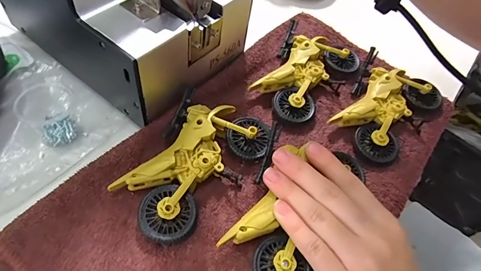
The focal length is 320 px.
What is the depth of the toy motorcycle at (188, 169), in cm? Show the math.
Edges: (236, 108), (139, 226)
Real span ≈ 11.1 cm
Apparent span = √((236 − 139)² + (226 − 108)²) = 153 px
Distance = focal length × real span / apparent span = 320 × 11.1 / 153 = 23.2 cm
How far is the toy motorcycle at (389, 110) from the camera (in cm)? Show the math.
Edges: (428, 82), (364, 157)
Real span ≈ 8.8 cm
Apparent span = √((428 − 364)² + (157 − 82)²) = 99 px
Distance = focal length × real span / apparent span = 320 × 8.8 / 99 = 28.4 cm
